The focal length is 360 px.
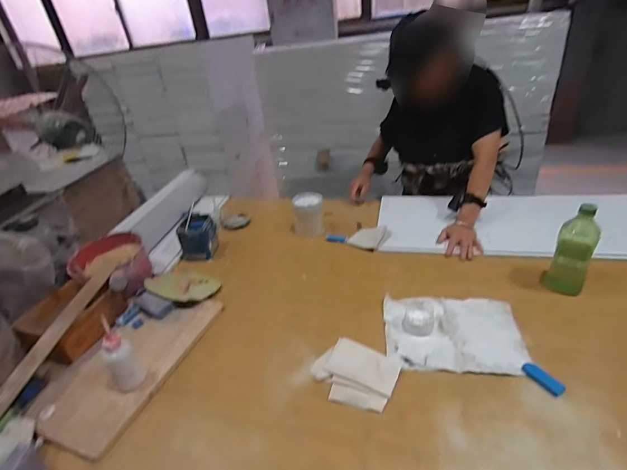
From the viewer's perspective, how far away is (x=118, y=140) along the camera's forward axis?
211.0 cm

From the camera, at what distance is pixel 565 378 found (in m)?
0.65

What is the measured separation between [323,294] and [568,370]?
0.52 metres

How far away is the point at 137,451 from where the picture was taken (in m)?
0.62

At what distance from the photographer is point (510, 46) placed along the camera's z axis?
1520mm

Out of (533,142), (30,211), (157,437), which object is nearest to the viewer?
(157,437)

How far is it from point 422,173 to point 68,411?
1229 millimetres

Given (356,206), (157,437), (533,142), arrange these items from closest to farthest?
(157,437) < (356,206) < (533,142)

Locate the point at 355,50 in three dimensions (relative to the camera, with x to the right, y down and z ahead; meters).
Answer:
(0.197, -0.862, 1.661)

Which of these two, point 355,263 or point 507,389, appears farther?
point 355,263

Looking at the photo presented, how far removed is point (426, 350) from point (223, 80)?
6.438 feet

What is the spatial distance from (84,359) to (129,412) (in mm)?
215

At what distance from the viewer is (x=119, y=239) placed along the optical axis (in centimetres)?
108.3

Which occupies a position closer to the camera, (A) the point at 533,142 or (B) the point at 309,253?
(B) the point at 309,253

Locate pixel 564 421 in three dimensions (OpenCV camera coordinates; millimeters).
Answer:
(412, 307, 584)

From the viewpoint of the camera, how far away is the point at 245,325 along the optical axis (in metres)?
0.85

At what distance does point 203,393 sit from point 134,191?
40.81 inches

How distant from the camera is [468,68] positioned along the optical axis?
1031 mm

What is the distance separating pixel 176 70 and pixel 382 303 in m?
1.80

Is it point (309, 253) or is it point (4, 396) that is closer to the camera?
point (4, 396)

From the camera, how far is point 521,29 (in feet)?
4.82

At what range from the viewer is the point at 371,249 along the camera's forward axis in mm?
1068

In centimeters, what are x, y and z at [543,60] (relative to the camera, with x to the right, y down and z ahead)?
(96.0, -72.9, 148.6)
